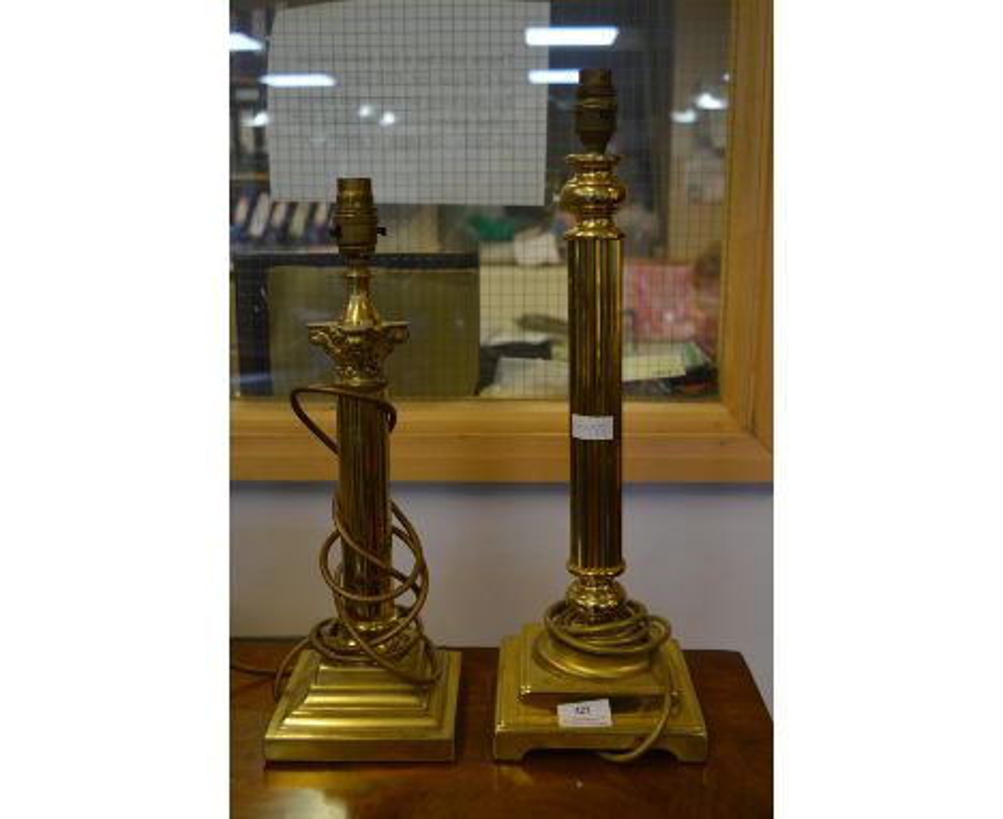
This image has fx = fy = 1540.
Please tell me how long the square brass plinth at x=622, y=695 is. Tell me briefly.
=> Somewhere around 14.5 cm.
